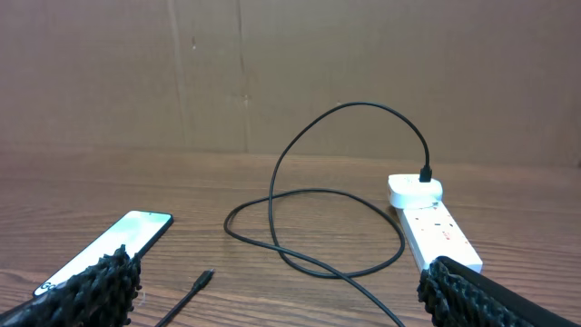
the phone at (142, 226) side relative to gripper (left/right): Left.
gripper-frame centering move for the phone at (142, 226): Left by 20 centimetres, down by 18 centimetres.
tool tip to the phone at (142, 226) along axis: 26 centimetres.
